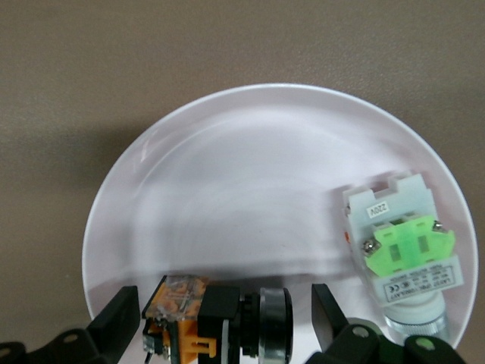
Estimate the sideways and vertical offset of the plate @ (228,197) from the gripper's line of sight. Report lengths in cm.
Move 0.3 centimetres to the right and 5.4 centimetres up to align with the plate @ (228,197).
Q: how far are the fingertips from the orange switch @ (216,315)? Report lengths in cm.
It's 3.8 centimetres.
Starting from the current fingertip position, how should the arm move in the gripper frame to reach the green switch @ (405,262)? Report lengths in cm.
7.7 centimetres to the right, 3.2 centimetres up and 4.1 centimetres back in the gripper frame.
